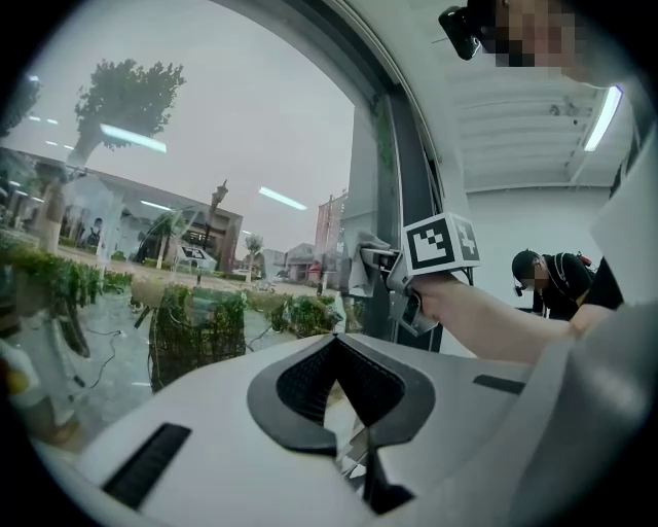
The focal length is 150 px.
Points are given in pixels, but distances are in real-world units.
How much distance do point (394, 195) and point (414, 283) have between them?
54.0cm

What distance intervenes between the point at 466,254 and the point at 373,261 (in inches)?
5.88

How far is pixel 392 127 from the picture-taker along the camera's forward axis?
26.33 inches

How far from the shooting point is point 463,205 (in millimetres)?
1154

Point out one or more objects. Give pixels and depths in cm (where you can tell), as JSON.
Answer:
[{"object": "cloth", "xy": [358, 271], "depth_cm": 31.0}, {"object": "person", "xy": [555, 284]}]

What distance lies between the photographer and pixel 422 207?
54.6cm

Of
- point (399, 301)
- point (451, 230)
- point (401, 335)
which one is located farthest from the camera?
point (401, 335)

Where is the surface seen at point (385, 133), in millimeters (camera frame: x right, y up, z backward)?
(294, 699, -692)

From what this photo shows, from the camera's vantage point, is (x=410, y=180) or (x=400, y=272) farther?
(x=410, y=180)

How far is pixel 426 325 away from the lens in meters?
0.211

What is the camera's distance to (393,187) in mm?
623

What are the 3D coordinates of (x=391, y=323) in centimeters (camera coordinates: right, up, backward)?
(22.1, -23.8, -53.1)

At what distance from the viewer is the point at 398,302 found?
22.8 cm

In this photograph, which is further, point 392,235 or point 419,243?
point 392,235

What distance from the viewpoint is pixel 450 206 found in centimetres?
121.7

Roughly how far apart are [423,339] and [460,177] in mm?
1632

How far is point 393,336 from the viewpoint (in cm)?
51.6

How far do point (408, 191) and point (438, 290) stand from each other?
0.545 meters
